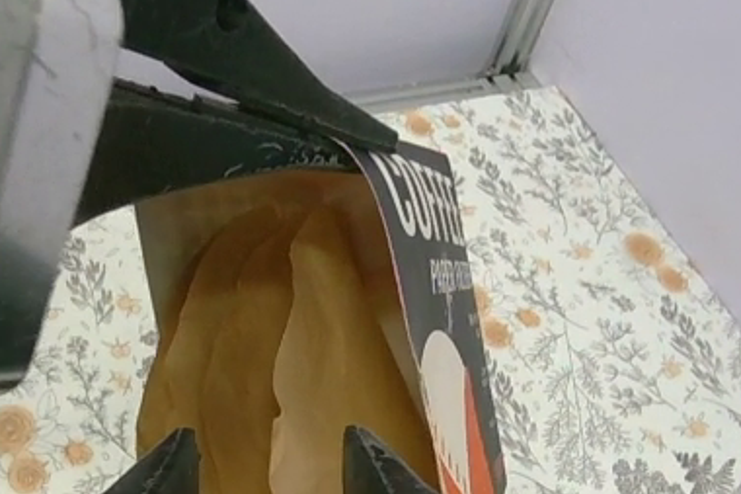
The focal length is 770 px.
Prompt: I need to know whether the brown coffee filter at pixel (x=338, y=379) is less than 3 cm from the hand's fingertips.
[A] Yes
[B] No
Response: [B]

